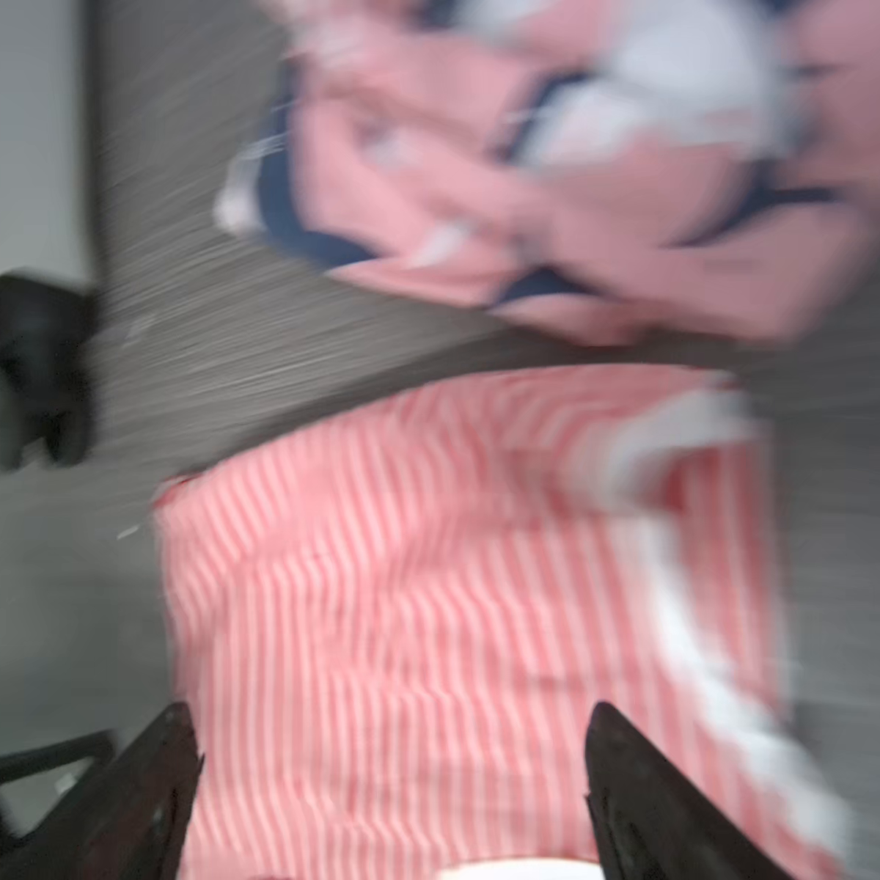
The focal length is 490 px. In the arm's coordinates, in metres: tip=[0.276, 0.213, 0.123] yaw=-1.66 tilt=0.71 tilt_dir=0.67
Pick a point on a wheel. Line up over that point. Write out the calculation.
Wheel: pixel (5, 408)
Spot straight below the gripper: (528, 593)
Error right in the picture ≈ -0.290 m
Error up in the picture ≈ 0.073 m
Picture right, in the arm's axes = (cos(yaw), sin(yaw)) = (cos(-1.66), sin(-1.66)) = (-0.089, -0.996)
Picture up, in the arm's axes = (-sin(yaw), cos(yaw)) = (0.996, -0.089)
Move = error right × picture right + error up × picture up = -0.290 × (-0.089, -0.996) + 0.073 × (0.996, -0.089) = (0.099, 0.282) m
Target = tip + move = (0.276, 0.213) + (0.099, 0.282) = (0.375, 0.495) m
Distance to move = √(0.099² + 0.282²) = 0.299 m
Lined up before the move (within 0.02 m)? 0.299 ≥ 0.02, so no
